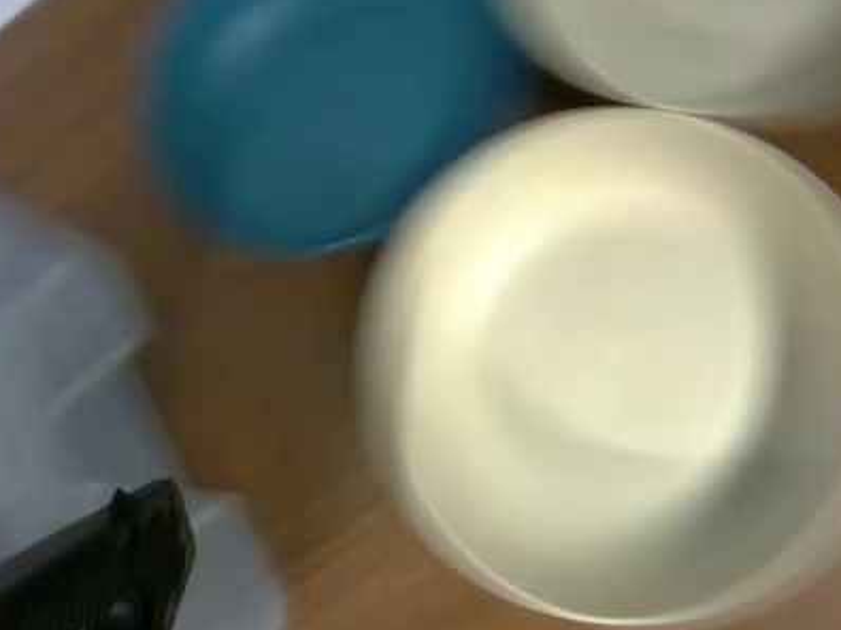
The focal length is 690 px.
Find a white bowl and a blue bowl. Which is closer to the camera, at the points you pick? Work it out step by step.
White bowl: pixel (637, 337), depth ≈ 31.8 cm
Blue bowl: pixel (339, 69), depth ≈ 38.7 cm
Depths: 31.8 < 38.7
Answer: white bowl
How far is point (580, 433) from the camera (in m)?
0.313
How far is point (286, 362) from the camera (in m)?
0.353
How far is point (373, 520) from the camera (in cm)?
32.4
